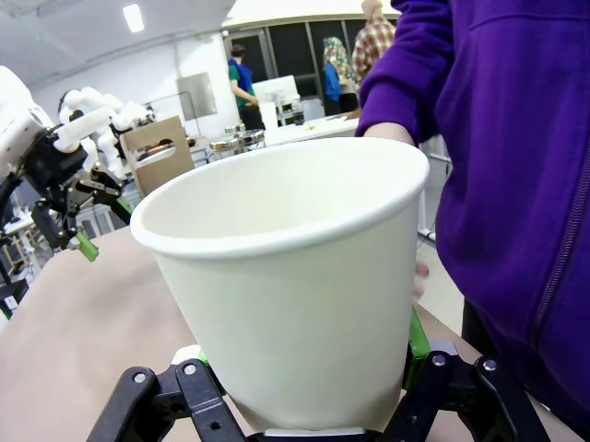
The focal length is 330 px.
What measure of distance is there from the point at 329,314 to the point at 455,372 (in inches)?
2.25

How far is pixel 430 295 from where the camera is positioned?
1.586 m

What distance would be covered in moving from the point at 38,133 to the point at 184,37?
18.619 feet

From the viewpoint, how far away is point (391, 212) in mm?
66

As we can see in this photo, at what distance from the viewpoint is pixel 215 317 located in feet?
0.244

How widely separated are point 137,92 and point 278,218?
5.798 m

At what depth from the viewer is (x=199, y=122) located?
17.463ft

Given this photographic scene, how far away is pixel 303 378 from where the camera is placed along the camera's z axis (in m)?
0.081

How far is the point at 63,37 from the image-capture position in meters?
2.958

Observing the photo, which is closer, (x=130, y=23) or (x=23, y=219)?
(x=23, y=219)

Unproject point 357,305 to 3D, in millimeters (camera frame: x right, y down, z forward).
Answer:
(14, 17, 73)

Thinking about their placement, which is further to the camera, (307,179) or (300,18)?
(300,18)

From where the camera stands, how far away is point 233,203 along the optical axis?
0.129 metres

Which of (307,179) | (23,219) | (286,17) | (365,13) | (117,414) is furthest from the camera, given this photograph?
(286,17)

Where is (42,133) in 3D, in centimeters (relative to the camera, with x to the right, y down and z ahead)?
(-30.9, -11.8, 31.7)

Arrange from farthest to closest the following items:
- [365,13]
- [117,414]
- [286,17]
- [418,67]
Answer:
1. [286,17]
2. [365,13]
3. [418,67]
4. [117,414]

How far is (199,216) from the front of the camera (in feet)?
0.390

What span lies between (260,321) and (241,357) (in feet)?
0.054

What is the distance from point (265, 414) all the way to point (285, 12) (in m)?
6.330

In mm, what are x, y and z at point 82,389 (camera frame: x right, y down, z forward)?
(-228, 173, 280)

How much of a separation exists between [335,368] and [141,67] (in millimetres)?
5925

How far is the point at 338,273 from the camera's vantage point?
0.067m
